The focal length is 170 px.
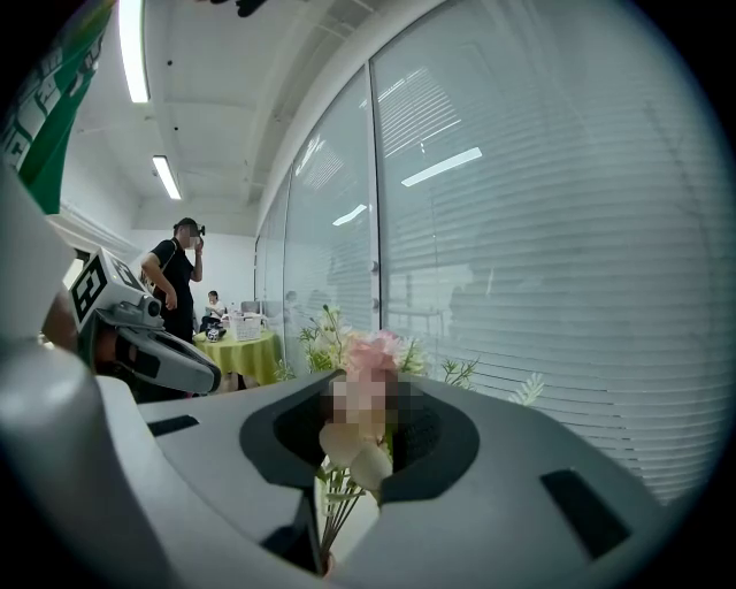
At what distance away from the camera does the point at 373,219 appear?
508mm

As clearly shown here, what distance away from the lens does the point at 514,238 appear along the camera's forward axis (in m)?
0.25

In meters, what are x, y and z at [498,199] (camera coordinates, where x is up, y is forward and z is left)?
(0.172, 0.262, -0.253)

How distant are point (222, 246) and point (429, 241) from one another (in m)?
4.51

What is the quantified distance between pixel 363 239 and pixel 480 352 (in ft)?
1.46

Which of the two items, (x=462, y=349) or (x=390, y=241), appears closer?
(x=462, y=349)

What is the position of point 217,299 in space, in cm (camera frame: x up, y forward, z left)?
(-20.5, 303.5, 313.1)

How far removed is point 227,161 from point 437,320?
376.8cm

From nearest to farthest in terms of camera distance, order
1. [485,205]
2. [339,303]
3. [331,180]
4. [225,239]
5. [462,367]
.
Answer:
[485,205], [462,367], [339,303], [331,180], [225,239]

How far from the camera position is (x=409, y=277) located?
428 millimetres

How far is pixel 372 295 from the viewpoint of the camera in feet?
1.66

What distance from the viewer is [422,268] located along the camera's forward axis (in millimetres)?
399

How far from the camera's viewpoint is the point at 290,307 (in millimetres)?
1198

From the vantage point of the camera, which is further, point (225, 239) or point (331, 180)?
point (225, 239)

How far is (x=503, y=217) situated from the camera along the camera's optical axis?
25.9 cm

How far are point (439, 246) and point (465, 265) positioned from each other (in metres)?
0.07

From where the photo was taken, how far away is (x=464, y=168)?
0.31 m
